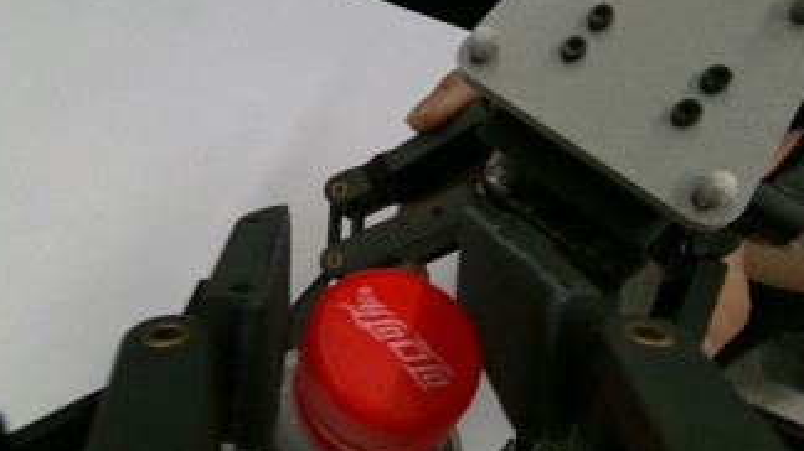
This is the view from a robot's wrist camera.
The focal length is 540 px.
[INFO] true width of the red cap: 27 millimetres.
